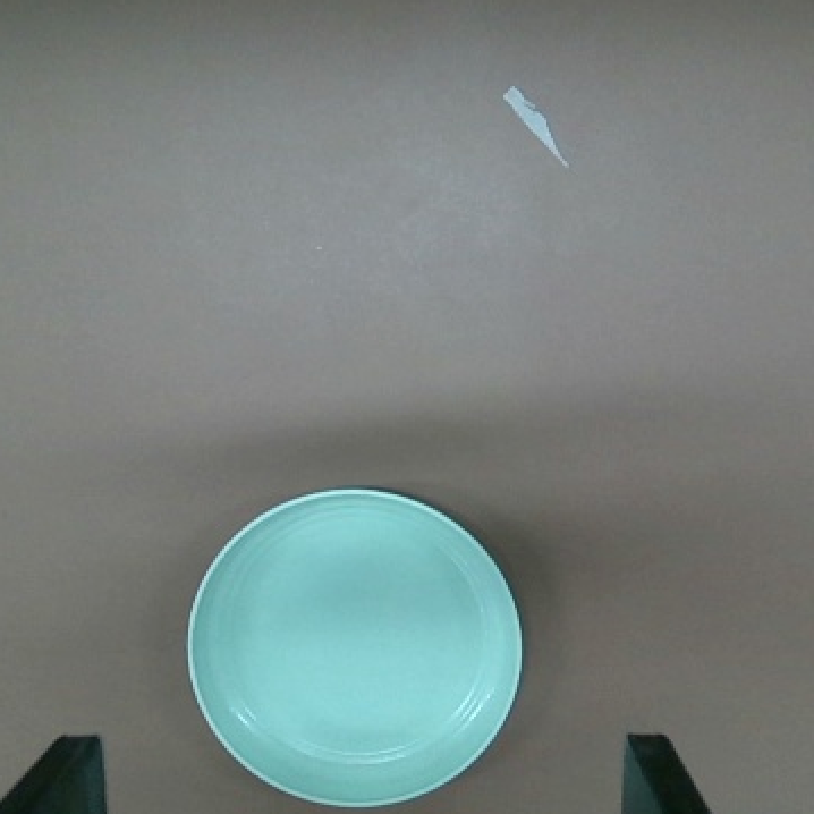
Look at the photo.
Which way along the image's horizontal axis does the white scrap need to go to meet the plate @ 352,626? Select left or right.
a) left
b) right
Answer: a
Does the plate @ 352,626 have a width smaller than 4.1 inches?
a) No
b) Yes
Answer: a
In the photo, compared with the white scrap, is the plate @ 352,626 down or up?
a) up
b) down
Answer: b
